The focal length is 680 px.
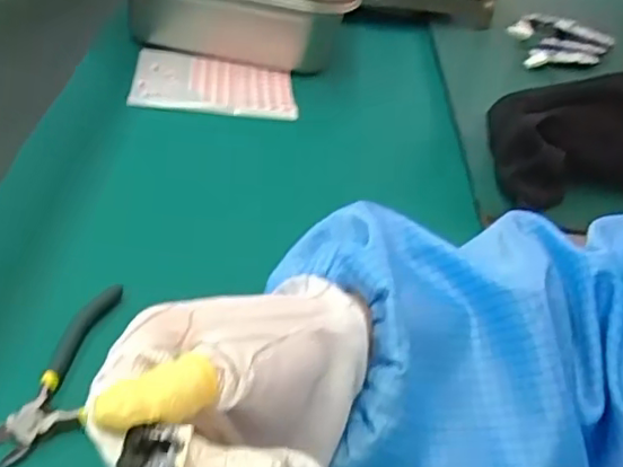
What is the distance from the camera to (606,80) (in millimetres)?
598

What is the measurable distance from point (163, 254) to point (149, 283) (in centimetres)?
4.2

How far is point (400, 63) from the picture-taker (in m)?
0.76

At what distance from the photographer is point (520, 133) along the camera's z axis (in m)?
0.56

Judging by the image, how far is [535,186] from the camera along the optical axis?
540mm

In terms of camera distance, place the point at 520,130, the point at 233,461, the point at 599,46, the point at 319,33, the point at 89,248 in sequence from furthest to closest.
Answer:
the point at 599,46 → the point at 89,248 → the point at 319,33 → the point at 520,130 → the point at 233,461

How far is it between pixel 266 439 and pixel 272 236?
54.1 centimetres

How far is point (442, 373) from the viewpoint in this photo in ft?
1.08

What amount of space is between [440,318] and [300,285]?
0.08m

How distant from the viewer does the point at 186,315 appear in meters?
0.25

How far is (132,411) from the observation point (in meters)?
0.21

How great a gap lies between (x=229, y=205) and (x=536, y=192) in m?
0.34

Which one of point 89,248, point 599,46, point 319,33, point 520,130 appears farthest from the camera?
point 599,46

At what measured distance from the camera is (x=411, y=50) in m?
0.78

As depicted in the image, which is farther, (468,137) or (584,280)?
(468,137)

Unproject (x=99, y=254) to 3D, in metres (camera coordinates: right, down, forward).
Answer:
(-0.242, 0.024, 0.759)

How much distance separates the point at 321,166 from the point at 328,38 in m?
0.13

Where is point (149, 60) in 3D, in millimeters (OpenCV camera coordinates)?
(-163, -175, 666)

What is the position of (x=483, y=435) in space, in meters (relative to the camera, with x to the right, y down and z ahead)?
(0.076, 0.091, 0.324)

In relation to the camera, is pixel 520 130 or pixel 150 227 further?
pixel 150 227

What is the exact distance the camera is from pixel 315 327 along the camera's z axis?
26.3 cm

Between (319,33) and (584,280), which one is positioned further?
(319,33)

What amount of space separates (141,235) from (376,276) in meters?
0.53
